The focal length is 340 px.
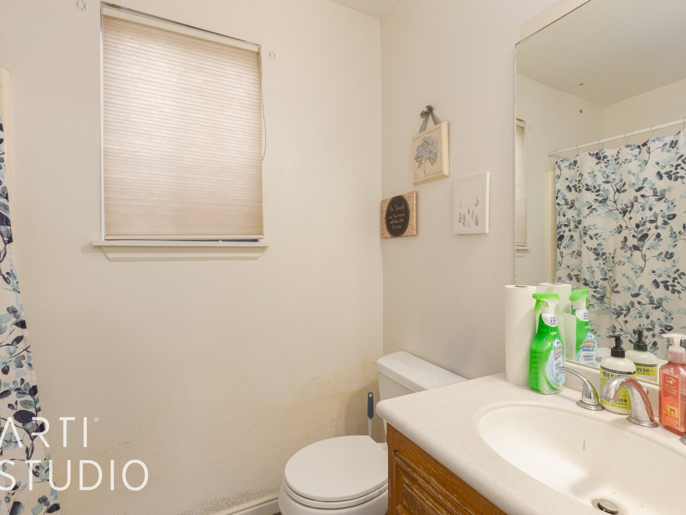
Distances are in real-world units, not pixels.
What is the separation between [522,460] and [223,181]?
1.40m

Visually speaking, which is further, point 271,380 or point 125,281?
point 271,380

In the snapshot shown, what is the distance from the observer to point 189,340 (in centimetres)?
142

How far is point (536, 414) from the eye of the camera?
2.69 feet

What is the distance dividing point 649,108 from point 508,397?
78 centimetres

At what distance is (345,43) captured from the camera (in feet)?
5.60

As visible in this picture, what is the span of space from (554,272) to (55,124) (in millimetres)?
1732

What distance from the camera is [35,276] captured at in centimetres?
121

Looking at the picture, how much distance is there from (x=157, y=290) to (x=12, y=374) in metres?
0.47

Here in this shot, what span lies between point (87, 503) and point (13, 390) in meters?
0.55

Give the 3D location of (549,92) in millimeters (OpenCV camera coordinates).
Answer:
(630, -503, 1022)

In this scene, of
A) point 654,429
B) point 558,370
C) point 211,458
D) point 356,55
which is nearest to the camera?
point 654,429

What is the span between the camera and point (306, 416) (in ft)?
5.38

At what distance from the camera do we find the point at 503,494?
0.53 m

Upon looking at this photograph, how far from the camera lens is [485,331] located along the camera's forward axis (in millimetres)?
1198

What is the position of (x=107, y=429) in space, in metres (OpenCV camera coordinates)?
(-0.88, 0.65, 1.30)

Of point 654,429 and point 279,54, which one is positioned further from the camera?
point 279,54

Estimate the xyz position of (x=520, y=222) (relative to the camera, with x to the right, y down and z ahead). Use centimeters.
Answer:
(57, -11, 108)

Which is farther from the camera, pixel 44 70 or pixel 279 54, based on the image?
pixel 279 54

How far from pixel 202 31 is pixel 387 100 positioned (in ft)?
2.89

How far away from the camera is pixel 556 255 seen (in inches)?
39.1

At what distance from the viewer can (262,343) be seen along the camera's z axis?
5.05 feet

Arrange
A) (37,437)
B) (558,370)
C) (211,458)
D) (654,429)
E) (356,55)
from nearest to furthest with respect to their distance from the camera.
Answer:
(654,429) < (558,370) < (37,437) < (211,458) < (356,55)
